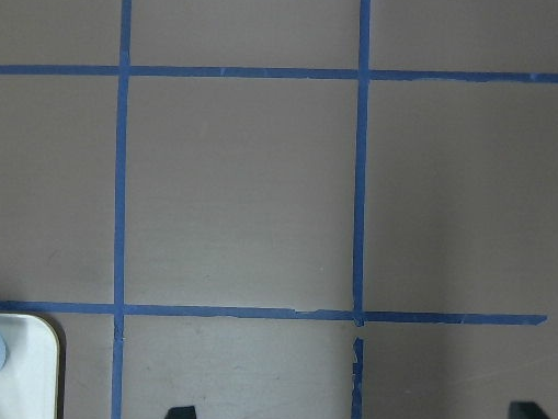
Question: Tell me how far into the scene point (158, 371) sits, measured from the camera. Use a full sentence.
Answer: The camera sees point (158, 371) at a depth of 20.4in.

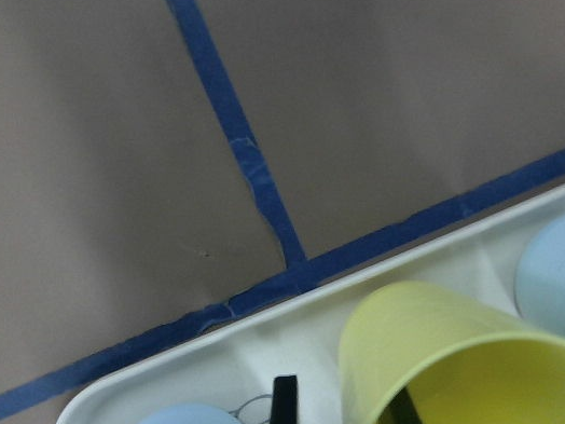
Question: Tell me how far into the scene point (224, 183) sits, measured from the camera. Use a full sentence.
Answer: The camera sees point (224, 183) at a depth of 7.7in.

